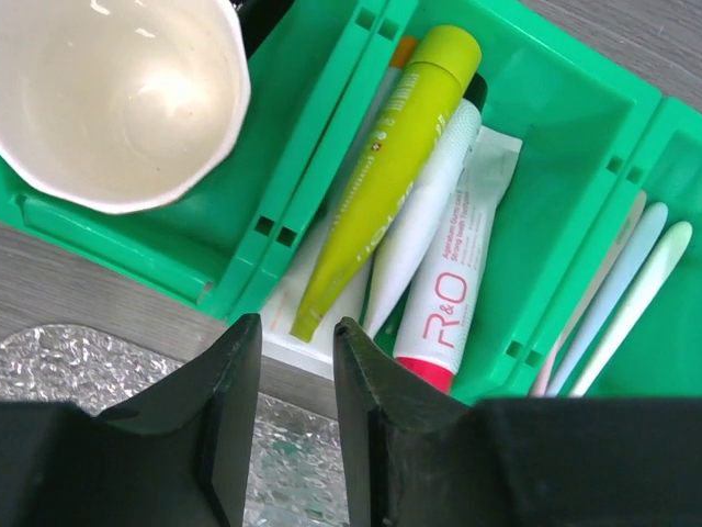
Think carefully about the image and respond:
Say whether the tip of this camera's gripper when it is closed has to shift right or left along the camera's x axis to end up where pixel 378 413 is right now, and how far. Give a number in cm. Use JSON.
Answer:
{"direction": "right", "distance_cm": 2.2}

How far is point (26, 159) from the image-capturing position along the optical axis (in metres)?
0.135

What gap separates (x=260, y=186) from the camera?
258 mm

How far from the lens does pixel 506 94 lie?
0.253m

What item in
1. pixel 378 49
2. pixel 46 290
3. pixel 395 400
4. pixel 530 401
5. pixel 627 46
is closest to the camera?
pixel 530 401

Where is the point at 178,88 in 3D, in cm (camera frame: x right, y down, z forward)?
(-8.7, -8.8, 23.2)

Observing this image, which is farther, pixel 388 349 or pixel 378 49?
pixel 388 349

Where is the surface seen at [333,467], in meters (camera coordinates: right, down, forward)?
(-0.010, 0.119, 0.275)

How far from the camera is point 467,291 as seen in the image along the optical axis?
0.232m

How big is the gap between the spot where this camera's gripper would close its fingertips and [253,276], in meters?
0.051

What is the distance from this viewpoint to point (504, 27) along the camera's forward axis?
197mm

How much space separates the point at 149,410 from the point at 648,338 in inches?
12.07

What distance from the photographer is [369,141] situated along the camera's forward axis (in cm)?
19.8

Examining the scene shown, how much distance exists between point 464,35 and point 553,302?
120 mm

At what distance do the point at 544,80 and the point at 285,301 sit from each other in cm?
15.3

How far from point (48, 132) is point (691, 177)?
0.280 meters

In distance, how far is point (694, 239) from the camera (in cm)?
30.0

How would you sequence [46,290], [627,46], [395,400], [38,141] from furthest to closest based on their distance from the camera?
[627,46]
[46,290]
[38,141]
[395,400]

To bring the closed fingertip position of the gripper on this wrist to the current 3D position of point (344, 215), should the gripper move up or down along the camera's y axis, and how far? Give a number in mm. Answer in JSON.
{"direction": "up", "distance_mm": 38}

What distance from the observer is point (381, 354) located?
110mm

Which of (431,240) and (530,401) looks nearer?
(530,401)

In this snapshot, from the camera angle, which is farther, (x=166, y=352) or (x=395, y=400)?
(x=166, y=352)

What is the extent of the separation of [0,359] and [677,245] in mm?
395

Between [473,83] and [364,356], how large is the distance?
0.598 ft

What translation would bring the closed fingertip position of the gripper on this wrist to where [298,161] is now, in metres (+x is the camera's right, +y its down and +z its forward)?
(-0.003, -0.060, 0.037)

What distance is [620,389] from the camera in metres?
0.297

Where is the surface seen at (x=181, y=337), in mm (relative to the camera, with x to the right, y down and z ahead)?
(-98, 43, 264)
